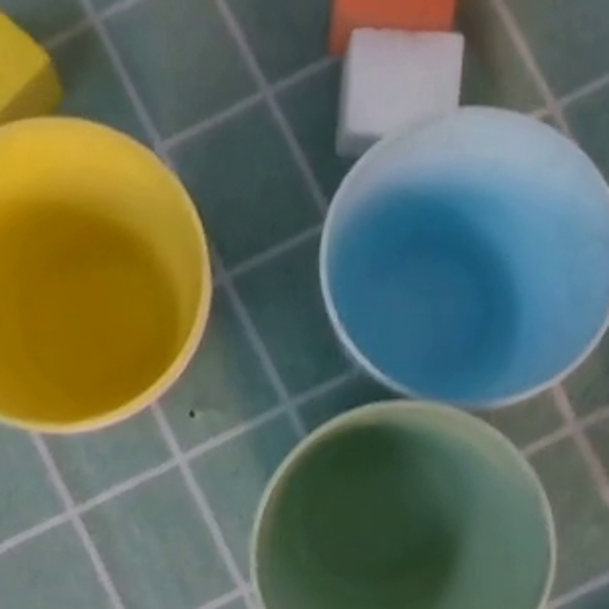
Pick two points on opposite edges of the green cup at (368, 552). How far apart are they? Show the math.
Real span ≈ 8.0 cm
Edge pixels: (250, 552), (554, 552)
Apparent span = 554 - 250 = 304 px
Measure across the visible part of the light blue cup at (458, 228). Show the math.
Real span ≈ 8.7 cm
Edge pixels: (413, 125), (532, 396)
Apparent span = sqrt((532 - 413)^2 + (396 - 125)^2) = 296 px
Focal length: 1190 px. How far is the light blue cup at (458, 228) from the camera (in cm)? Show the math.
Distance from the camera = focal length * real span / apparent span = 1190 * 8.7 / 296 = 35.0 cm
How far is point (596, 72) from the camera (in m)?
0.386
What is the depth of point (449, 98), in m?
0.355
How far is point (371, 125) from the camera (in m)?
0.357
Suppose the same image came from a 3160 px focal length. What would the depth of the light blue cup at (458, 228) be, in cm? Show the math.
Distance from the camera = focal length * real span / apparent span = 3160 * 8.7 / 296 = 92.9 cm
